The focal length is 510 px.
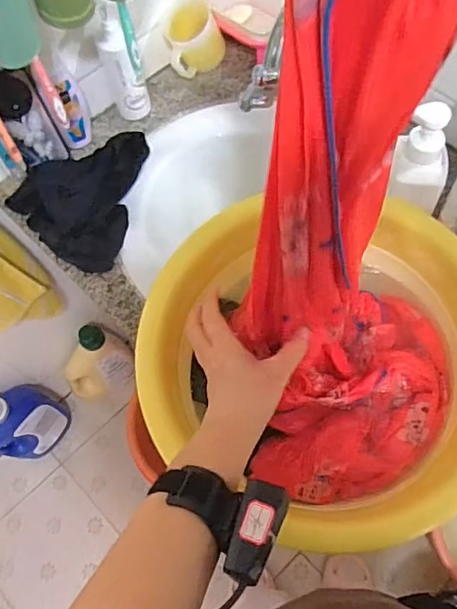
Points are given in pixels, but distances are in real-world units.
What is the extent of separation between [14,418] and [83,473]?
24.4cm

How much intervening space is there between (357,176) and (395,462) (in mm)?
356

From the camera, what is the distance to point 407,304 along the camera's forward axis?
629mm

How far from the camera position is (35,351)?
1255 mm

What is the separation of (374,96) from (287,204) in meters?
0.092

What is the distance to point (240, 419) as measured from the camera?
1.401 ft

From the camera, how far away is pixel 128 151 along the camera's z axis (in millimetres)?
804

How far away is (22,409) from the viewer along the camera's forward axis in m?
1.324

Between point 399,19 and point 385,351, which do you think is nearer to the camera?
point 399,19

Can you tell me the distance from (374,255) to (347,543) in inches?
13.25

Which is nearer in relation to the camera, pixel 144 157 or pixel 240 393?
pixel 240 393

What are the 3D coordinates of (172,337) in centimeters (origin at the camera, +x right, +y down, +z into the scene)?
(-6.1, 3.6, 56.4)

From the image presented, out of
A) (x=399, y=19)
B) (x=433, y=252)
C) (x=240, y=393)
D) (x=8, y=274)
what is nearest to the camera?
(x=399, y=19)

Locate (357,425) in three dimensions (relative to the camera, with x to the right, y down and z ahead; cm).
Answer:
(14.4, 13.6, 56.5)

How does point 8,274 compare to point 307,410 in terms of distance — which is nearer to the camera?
point 307,410

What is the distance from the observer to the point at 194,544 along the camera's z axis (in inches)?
14.04

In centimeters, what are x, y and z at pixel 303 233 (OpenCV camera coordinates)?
(5.0, -4.7, 33.9)

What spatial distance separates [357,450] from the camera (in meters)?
0.552

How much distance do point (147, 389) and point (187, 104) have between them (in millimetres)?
590

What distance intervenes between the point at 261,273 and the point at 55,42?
23.17 inches

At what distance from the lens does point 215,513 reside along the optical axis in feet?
1.214

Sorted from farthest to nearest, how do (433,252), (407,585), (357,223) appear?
(407,585) > (433,252) > (357,223)

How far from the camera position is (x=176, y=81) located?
0.953m
